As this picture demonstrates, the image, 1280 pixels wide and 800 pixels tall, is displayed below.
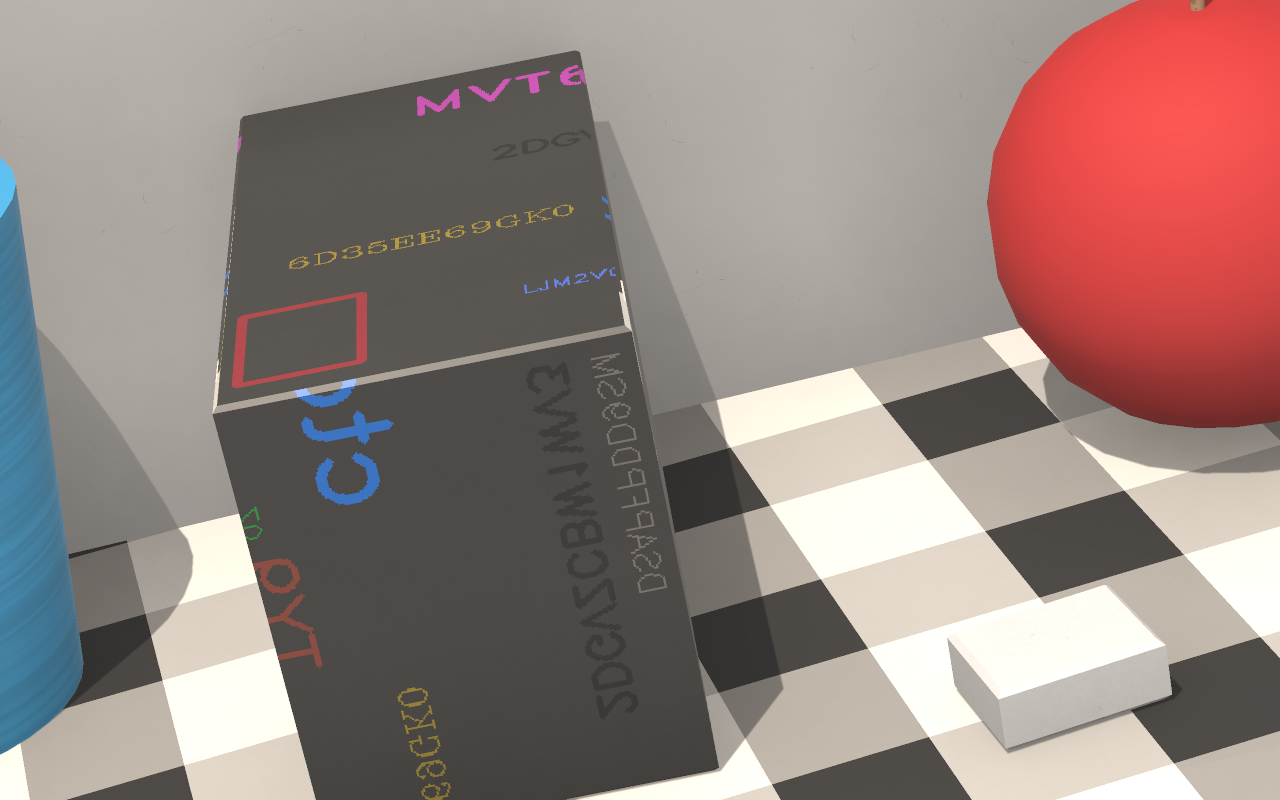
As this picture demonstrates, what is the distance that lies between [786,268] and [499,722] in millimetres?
146

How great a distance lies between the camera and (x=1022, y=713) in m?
0.495

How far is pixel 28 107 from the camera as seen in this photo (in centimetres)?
57.7

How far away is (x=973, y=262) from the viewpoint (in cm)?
62.1

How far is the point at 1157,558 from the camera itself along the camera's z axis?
0.541 m

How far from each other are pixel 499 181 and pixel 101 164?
9.1cm

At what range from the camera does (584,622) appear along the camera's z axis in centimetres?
49.3

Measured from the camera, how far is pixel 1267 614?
0.519 m

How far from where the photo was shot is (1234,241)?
532 mm

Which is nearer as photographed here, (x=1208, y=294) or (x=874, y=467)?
(x=1208, y=294)

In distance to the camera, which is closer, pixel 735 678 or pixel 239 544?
pixel 735 678

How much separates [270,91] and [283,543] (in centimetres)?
12.7

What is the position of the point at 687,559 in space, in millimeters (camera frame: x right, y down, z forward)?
(8, 28, 570)

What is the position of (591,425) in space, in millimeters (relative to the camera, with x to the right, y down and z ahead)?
(-7, 4, 479)

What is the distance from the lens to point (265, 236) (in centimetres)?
52.9

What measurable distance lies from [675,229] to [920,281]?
50 mm

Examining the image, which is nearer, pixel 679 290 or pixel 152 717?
pixel 152 717

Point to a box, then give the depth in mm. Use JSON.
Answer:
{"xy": [453, 447], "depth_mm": 479}
